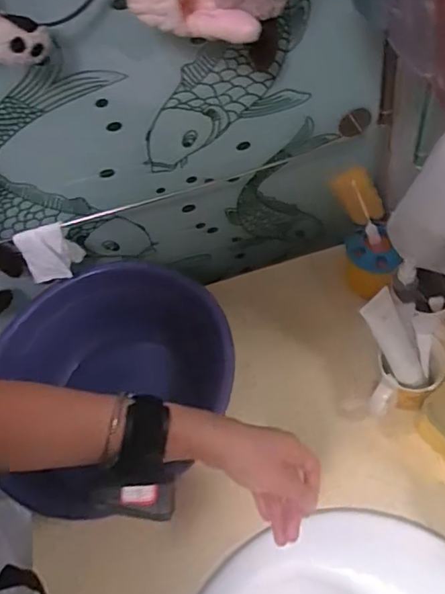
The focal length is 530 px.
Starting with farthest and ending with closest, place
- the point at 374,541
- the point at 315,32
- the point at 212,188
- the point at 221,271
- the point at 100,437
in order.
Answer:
the point at 221,271 > the point at 212,188 > the point at 374,541 > the point at 315,32 > the point at 100,437

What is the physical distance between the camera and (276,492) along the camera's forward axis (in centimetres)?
51.3

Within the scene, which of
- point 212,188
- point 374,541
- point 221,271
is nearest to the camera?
point 374,541

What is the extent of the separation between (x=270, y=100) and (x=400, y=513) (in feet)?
1.750

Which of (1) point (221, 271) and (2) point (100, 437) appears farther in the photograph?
(1) point (221, 271)

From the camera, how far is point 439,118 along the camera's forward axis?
45.4 centimetres

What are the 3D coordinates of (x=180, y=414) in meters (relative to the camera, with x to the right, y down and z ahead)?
(-0.034, 0.095, 0.489)

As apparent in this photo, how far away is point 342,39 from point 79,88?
0.329 m

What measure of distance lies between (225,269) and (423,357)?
14.63 inches

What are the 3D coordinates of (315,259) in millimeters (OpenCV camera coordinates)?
(149, -67, 833)

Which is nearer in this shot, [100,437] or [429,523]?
[100,437]

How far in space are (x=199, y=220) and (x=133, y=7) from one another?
402 mm

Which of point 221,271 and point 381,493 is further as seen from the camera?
point 221,271

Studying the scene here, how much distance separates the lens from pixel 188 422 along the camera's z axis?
490 mm

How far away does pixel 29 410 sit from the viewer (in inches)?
17.70

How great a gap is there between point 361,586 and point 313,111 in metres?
0.574

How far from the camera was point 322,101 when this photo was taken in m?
0.689

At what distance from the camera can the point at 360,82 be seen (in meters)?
0.674

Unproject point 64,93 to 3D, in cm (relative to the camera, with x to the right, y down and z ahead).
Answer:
(-18.4, -24.1, 59.2)

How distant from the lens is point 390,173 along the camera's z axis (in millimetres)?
817

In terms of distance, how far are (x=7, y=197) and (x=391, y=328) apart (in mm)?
527

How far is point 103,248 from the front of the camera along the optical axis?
83.2 cm

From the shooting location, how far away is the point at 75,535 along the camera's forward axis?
2.394 feet
